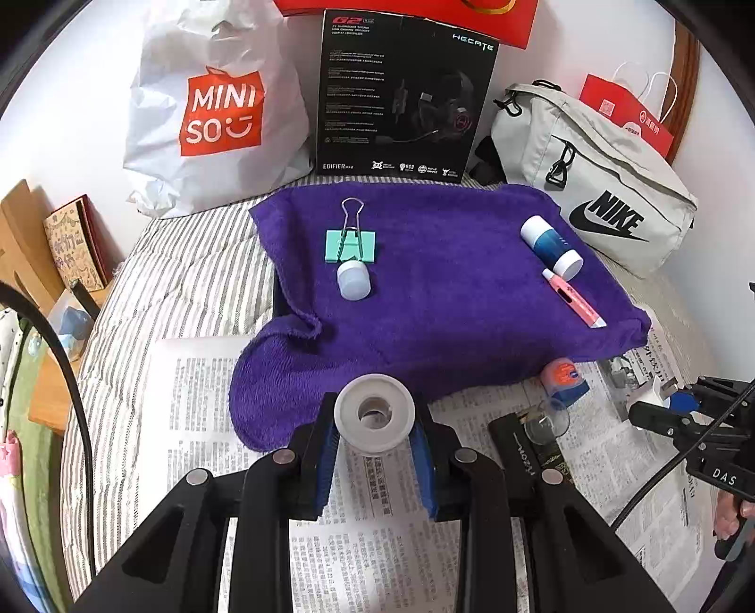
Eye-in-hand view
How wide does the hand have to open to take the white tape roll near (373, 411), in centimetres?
It measures about 2.9 cm.
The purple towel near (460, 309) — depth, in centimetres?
About 22.1 cm.
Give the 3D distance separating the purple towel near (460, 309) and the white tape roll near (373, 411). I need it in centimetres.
My estimate is 14.1 cm.
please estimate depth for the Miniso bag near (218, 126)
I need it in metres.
The Miniso bag near (218, 126) sits about 0.193 m away.
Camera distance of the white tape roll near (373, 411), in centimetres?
Depth: 10.7 cm.
